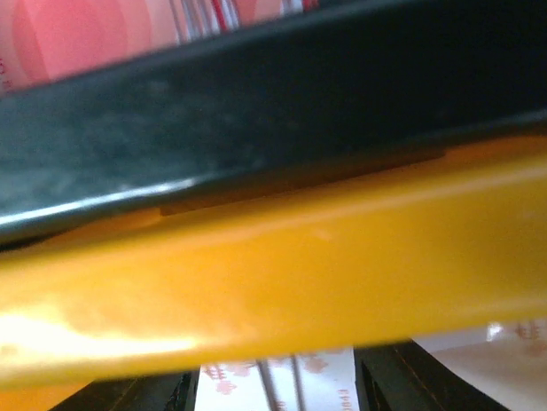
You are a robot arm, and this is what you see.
Could you check which is nearer to the camera, the spot at 33,37 or the spot at 436,406?
Answer: spot at 436,406
When you look at this picture and think about how far things are from the camera, which would you say is nearer, the spot at 270,388 or the spot at 381,350?
Answer: spot at 381,350
Along the viewing direction, how far away is the spot at 261,389? Report lengths in cm. Round it. Leave out the unit.
Answer: 11
How far does the spot at 372,392 lie from the point of view of this shot? Report lengths in cm. Round it. Leave out the unit.
Answer: 8
Less than 20 cm from the camera: is that where the spot at 238,13 is?
Answer: yes
